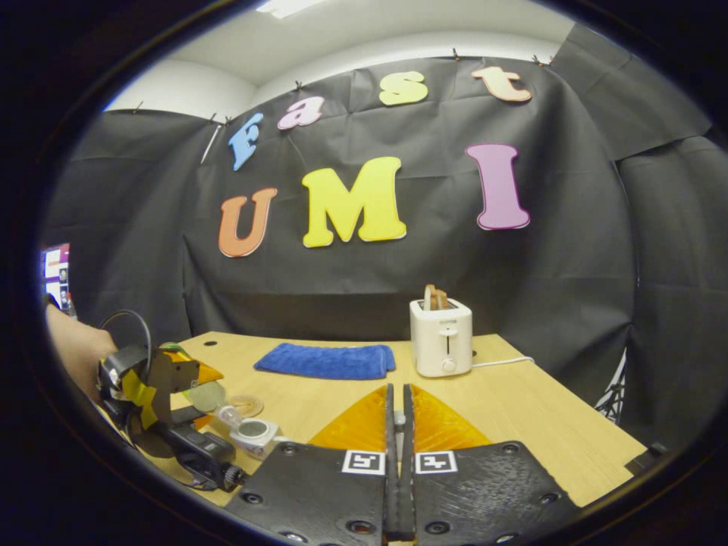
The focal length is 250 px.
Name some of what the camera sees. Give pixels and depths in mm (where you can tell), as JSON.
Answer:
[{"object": "teapot lid", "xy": [400, 424]}, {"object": "bottle", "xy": [205, 393]}, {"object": "folded blue cloth", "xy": [327, 360], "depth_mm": 589}, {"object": "white toaster", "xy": [440, 337], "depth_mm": 453}]

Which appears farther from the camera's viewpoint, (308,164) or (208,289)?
(208,289)

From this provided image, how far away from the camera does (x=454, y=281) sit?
66.4 cm

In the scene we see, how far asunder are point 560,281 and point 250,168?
131.8 centimetres

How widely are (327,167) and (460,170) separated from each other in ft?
1.544

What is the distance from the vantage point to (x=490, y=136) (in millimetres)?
590

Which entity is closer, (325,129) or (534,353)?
(534,353)

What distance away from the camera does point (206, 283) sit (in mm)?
986

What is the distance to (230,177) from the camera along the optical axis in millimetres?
1002

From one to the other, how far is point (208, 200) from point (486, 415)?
4.650ft

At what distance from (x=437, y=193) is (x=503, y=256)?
0.951 ft

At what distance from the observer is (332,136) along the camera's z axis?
0.818m

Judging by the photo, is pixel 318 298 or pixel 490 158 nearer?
pixel 490 158

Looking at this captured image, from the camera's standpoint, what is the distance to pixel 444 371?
0.450 meters

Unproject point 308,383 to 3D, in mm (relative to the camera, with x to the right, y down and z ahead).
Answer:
(-136, 280, 489)

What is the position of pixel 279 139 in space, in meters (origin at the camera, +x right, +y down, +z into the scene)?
(-0.418, -0.694, 0.915)

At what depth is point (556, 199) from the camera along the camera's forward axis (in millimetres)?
503

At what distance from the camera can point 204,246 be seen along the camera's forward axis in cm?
97.9
